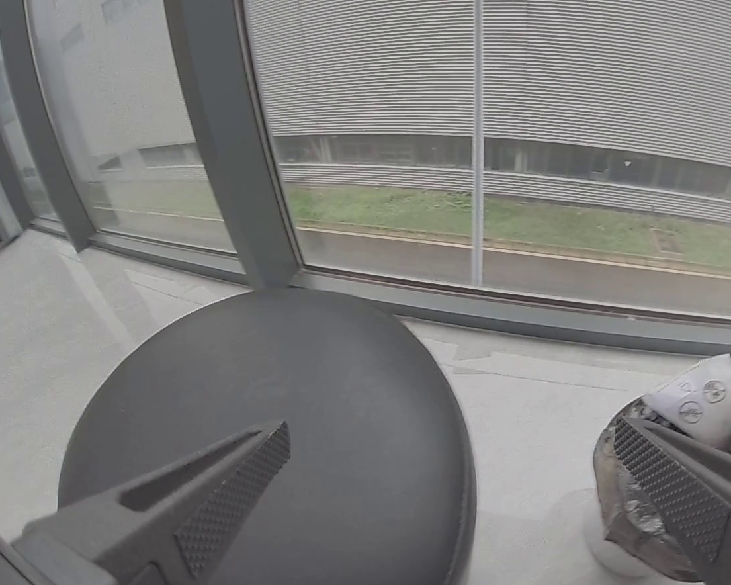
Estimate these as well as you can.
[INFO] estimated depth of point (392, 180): 766 mm
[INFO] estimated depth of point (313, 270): 1055 mm
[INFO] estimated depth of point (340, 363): 250 mm
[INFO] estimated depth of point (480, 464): 575 mm
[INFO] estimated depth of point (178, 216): 1218 mm
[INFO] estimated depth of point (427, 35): 530 mm
